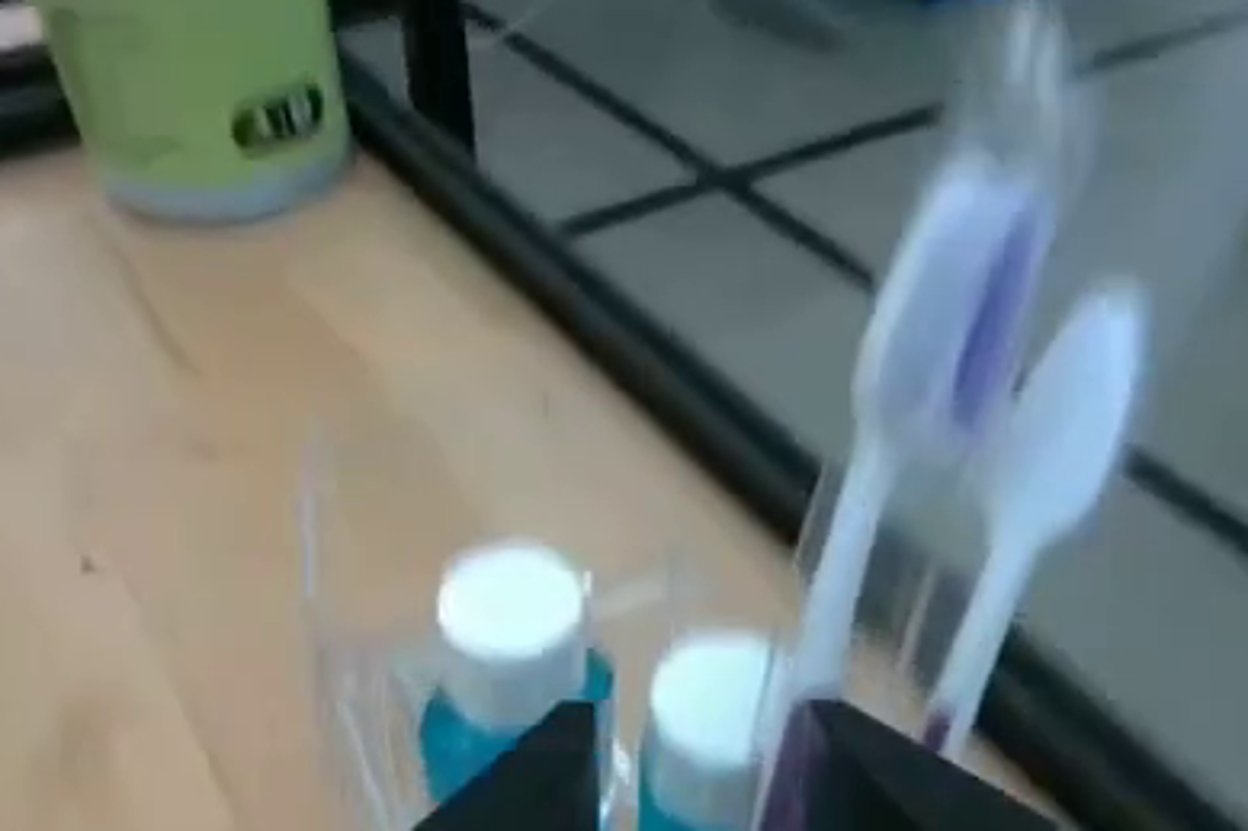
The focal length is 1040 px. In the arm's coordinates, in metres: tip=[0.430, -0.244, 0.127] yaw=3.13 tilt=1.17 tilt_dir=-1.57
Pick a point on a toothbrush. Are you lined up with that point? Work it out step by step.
Toothbrush: pixel (989, 242)
Spot straight below the gripper: below the picture
Gap right in the picture ≈ 0.030 m
Gap up in the picture ≈ 0.033 m
Picture right, in the arm's axes = (cos(yaw), sin(yaw)) = (cos(3.13), sin(3.13)) = (-1.000, 0.012)
Picture up, in the arm's axes = (-sin(yaw), cos(yaw)) = (-0.012, -1.000)
Move = gap right · picture right + gap up · picture up = 0.030 · (-1.000, 0.012) + 0.033 · (-0.012, -1.000) = (-0.030, -0.033) m
New position = tip + move = (0.430, -0.244) + (-0.030, -0.033) = (0.400, -0.277) m
Length of the move = √((-0.030)² + (-0.033)²) = 0.045 m
Lined up (within 0.02 m)? 0.045 ≥ 0.02, so no
